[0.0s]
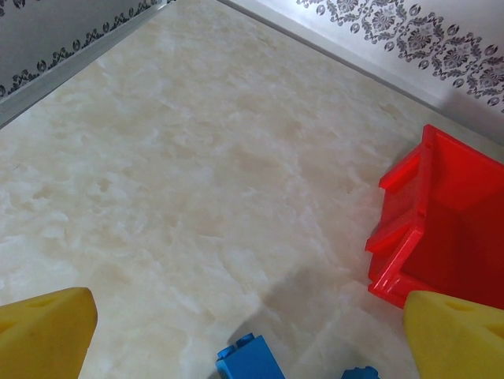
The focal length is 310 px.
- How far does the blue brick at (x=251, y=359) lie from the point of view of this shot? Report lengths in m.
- About 0.206 m from the camera.
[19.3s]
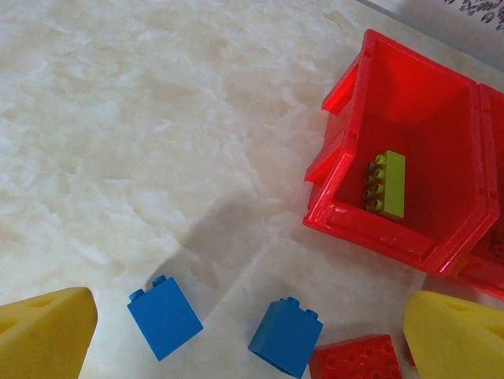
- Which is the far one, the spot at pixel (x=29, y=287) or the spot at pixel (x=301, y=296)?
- The spot at pixel (x=301, y=296) lies farther out.
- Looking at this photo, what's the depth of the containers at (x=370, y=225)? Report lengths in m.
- About 0.243 m.
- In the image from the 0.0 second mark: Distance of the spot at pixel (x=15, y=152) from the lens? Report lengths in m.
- The depth is 0.271 m.
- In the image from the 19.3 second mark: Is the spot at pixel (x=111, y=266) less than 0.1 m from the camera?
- No.
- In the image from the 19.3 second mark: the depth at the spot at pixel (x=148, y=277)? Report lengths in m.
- Approximately 0.225 m.
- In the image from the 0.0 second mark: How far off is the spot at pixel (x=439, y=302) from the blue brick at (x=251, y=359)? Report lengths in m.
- Around 0.158 m.
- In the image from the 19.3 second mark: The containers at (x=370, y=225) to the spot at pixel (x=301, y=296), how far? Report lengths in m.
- It comes to 0.079 m.
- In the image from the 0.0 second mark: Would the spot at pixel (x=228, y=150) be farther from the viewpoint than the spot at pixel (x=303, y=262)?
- Yes.
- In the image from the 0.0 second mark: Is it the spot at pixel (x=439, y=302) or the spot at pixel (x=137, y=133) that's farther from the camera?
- The spot at pixel (x=137, y=133) lies farther out.
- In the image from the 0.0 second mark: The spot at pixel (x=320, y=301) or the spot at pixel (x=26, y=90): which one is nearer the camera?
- The spot at pixel (x=320, y=301) is closest.
